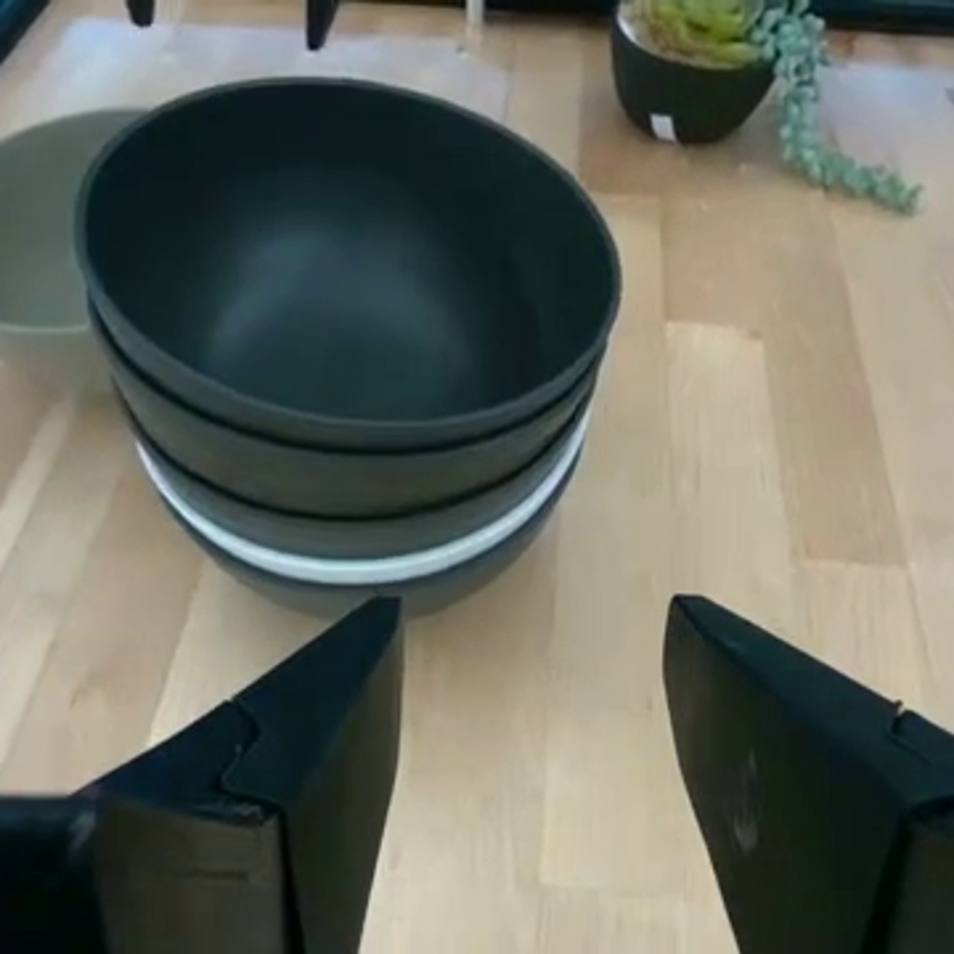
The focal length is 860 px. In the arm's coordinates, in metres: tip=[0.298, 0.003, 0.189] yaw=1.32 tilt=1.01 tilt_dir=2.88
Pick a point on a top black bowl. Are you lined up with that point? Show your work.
Top black bowl: at (351, 261)
Going straight down, the gripper lands at: (481, 942)
Error right in the image ~ -0.046 m
Error up in the image ~ 0.195 m
Image right, in the arm's axes = (cos(yaw), sin(yaw)) = (cos(1.32), sin(1.32)) = (0.248, 0.969)
Image up, in the arm's axes = (-sin(yaw), cos(yaw)) = (-0.969, 0.248)
Move = error right * image right + error up * image up = -0.046 * (0.248, 0.969) + 0.195 * (-0.969, 0.248) = (-0.200, 0.004) m
Goal = tip + move = (0.298, 0.003) + (-0.200, 0.004) = (0.098, 0.007) m
Distance to move = sqrt((-0.200)**2 + 0.004**2) = 0.200 m
Lined up (within 0.02 m)? 0.200 >= 0.02, so no
